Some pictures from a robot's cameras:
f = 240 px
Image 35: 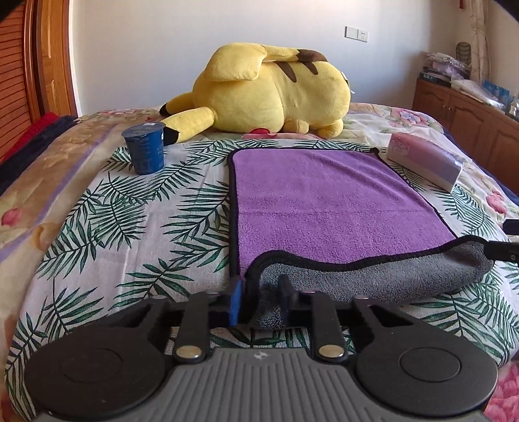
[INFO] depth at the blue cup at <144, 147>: 30 cm
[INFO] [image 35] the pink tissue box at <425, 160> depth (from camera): 37 cm
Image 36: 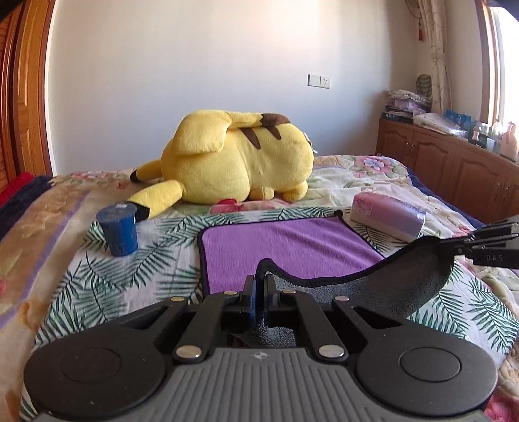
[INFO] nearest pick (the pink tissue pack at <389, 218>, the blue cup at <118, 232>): the blue cup
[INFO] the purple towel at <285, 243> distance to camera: 39 cm
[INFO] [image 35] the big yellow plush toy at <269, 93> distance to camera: 48 cm
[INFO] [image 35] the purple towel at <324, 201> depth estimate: 29 cm
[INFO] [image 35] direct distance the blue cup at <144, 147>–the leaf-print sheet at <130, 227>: 13 cm
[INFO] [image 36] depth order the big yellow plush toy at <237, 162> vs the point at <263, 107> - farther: the point at <263, 107>
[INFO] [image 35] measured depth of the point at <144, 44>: 105 cm
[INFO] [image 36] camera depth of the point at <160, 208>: 46 cm
